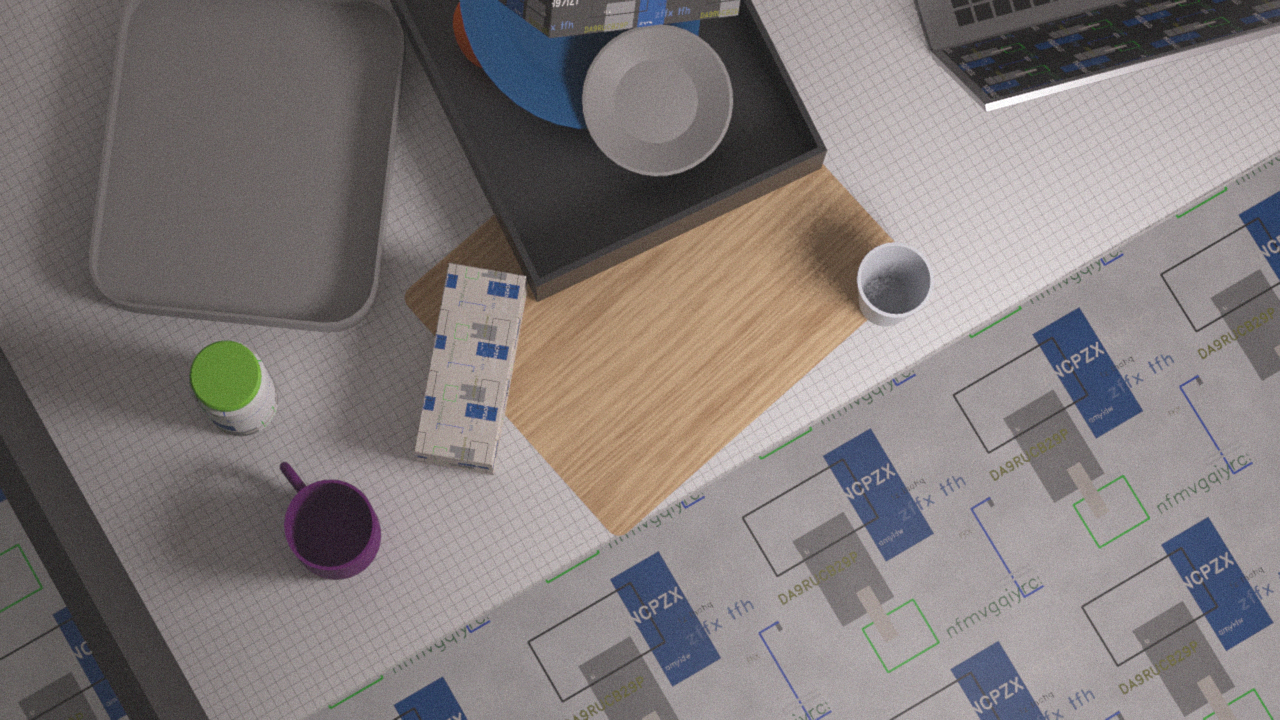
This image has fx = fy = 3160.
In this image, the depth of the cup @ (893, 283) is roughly 10 feet.
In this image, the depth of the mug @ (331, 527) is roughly 10 feet.
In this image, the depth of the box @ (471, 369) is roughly 10 feet.
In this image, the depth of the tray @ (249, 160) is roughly 10 feet.
